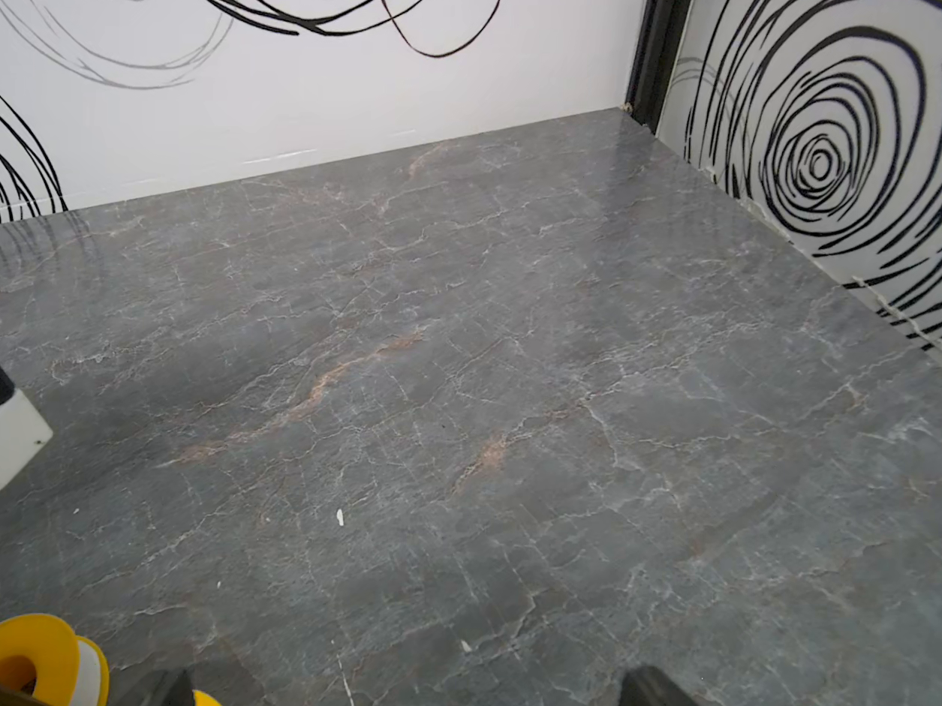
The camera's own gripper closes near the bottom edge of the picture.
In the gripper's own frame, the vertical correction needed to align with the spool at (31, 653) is 0.072 m down.
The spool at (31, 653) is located 0.169 m from the end effector's fingertips.
